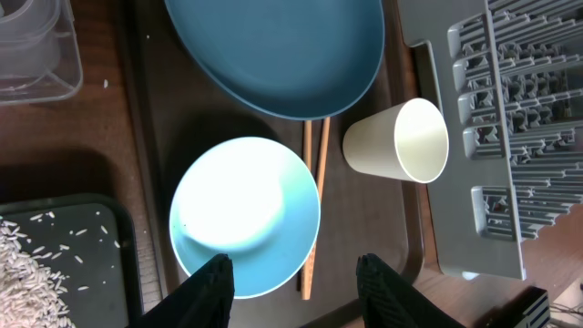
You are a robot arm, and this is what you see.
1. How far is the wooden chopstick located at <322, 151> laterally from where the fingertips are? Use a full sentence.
Lining my fingers up with the wooden chopstick located at <322, 151> takes a sideways move of 3.0 centimetres right.
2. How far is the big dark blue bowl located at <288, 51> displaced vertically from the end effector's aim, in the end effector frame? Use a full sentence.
The gripper's vertical error to the big dark blue bowl located at <288, 51>, expressed in its own frame, is 4.4 centimetres up.
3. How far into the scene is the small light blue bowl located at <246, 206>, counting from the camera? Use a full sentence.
Relative to the camera, the small light blue bowl located at <246, 206> sits at a depth of 26.1 centimetres.
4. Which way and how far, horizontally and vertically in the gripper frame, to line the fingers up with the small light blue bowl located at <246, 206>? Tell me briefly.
The gripper should go 4.2 centimetres left and 7.6 centimetres down.
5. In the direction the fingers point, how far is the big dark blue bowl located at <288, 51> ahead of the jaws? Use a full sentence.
The gripper's remaining advance to be level with the big dark blue bowl located at <288, 51> is 23.7 centimetres.
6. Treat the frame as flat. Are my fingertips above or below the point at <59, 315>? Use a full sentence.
In the frame, the fingertips are above the point at <59, 315>.
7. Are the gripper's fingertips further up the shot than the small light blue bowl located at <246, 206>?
No.
